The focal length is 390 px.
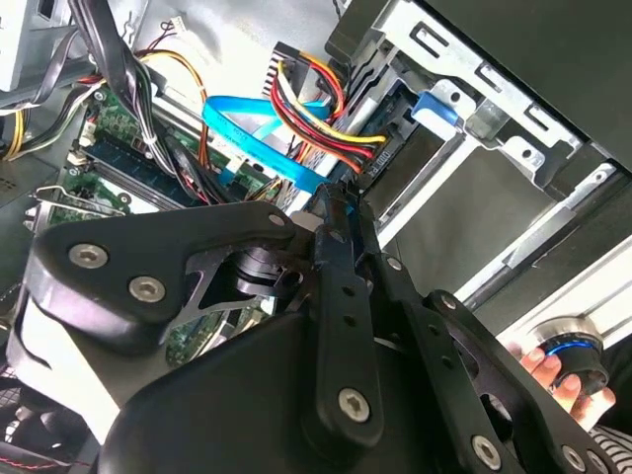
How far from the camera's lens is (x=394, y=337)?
0.321 ft

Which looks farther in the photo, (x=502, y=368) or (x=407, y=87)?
(x=407, y=87)

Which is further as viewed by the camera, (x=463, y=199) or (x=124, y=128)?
(x=124, y=128)

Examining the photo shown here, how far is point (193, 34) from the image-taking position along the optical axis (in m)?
0.274

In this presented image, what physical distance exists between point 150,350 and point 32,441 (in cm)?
32.2

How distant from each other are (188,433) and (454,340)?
0.079 metres

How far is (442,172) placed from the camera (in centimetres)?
15.4

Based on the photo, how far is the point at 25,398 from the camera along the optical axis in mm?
309

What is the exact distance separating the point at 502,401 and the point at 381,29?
0.109 meters

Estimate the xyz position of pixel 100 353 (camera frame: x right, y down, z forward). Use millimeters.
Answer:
(-36, 20, 65)

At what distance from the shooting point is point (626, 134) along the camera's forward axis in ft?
0.406

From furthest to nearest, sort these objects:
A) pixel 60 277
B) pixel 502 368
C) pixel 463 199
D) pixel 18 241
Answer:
pixel 18 241 → pixel 463 199 → pixel 502 368 → pixel 60 277

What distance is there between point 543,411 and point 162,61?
0.299 metres

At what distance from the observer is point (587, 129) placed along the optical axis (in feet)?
0.406

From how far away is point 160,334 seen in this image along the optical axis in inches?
2.68

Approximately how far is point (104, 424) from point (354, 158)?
119mm

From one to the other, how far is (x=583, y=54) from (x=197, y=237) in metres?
0.120

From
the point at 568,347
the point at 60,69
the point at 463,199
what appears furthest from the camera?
the point at 568,347

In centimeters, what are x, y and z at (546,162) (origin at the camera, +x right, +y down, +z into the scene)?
(8.6, -2.7, 14.3)

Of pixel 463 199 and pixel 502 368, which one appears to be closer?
pixel 502 368

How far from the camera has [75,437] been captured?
31.1cm

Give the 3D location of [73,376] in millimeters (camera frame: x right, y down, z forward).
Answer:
(-41, 24, 66)

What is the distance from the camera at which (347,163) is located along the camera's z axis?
0.155m
